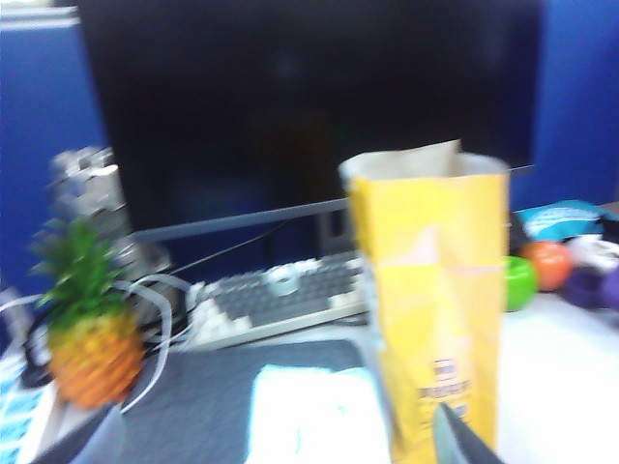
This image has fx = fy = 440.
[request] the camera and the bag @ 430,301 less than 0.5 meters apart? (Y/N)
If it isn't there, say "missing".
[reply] Y
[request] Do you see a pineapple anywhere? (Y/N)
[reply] Y
